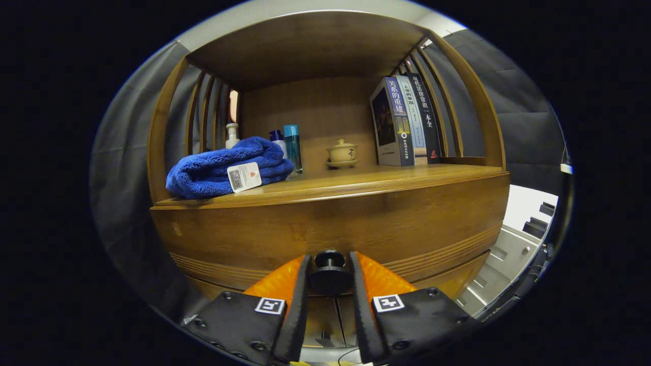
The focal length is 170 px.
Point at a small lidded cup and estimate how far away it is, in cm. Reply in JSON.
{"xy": [342, 152], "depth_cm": 41.2}
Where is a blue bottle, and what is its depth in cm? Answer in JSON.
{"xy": [293, 147], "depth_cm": 40.9}
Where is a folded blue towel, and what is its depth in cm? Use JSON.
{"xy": [229, 170], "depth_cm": 17.4}
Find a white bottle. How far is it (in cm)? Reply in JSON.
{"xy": [232, 134], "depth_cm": 38.5}
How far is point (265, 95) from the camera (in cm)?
46.5
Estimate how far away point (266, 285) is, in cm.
8.6
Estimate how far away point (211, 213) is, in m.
0.15
